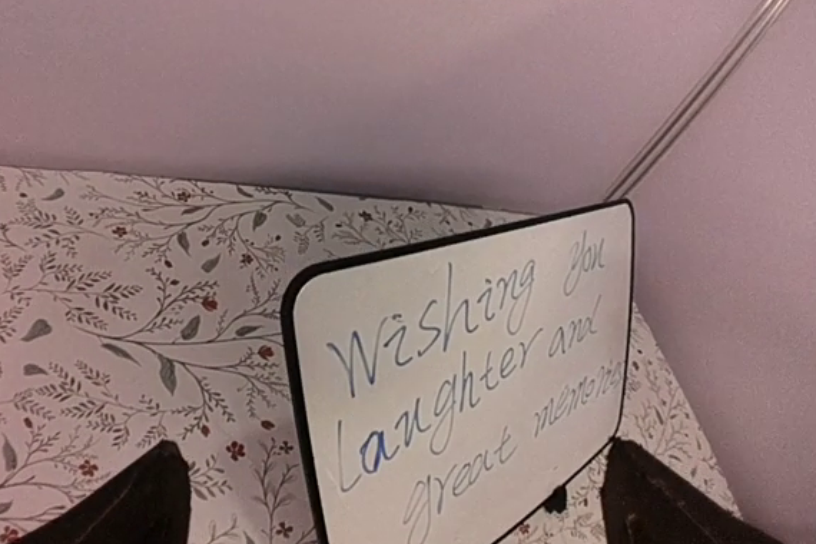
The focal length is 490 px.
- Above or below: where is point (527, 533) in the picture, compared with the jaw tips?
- Below.
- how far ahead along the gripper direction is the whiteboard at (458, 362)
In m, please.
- 0.189 m.
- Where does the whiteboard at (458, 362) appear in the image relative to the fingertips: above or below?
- Above.
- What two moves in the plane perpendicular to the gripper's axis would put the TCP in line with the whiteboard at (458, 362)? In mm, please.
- Right by 42 mm, then down by 135 mm.
